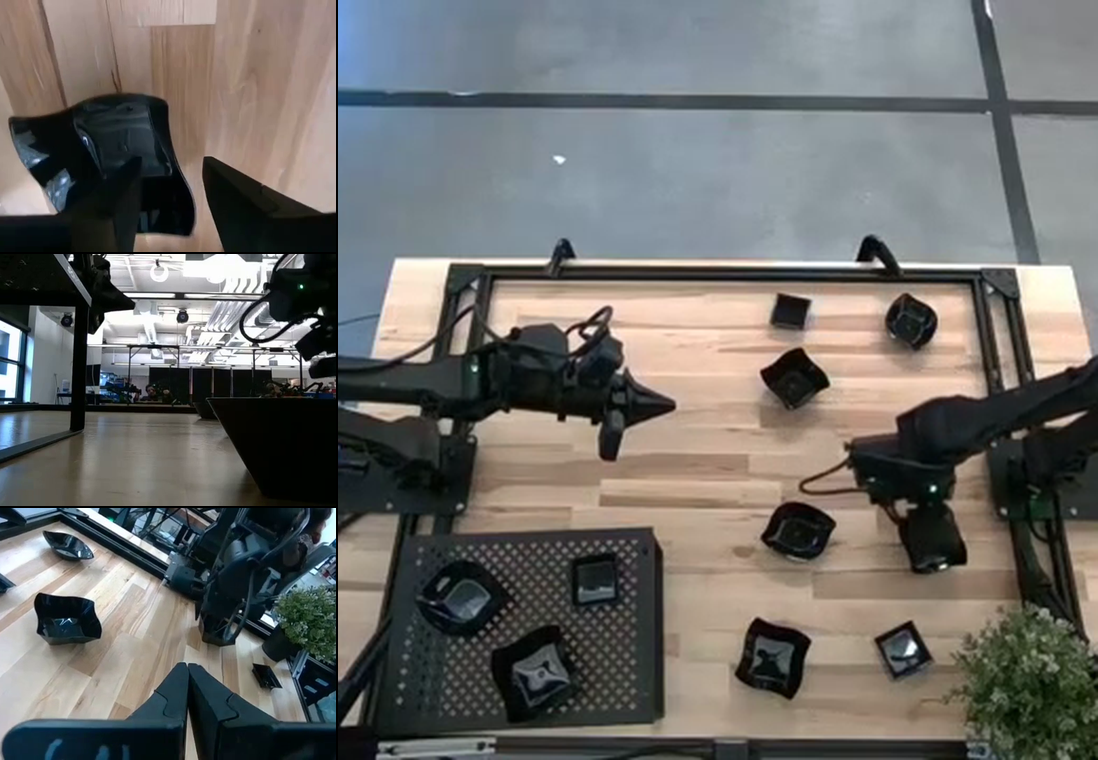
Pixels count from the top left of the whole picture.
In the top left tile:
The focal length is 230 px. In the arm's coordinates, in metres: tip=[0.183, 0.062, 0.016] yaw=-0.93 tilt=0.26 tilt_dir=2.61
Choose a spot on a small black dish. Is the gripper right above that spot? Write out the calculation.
Small black dish: at (115, 151)
Spot straight below the gripper: (183, 135)
Error right in the image: about -0.034 m
Error up in the image: about -0.002 m
Image right, in the arm's axes = (cos(yaw), sin(yaw)) = (cos(-0.93), sin(-0.93)) = (0.598, -0.802)
Image up, in the arm's axes = (-sin(yaw), cos(yaw)) = (0.802, 0.598)
Move = error right * image right + error up * image up = -0.034 * (0.598, -0.802) + (-0.002) * (0.802, 0.598) = (-0.022, 0.026) m
Goal = tip + move = (0.183, 0.062) + (-0.022, 0.026) = (0.161, 0.088) m
Distance to move = sqrt((-0.022)^2 + 0.026^2) = 0.034 m
Lined up (within 0.02 m)? 0.034 >= 0.02, so no
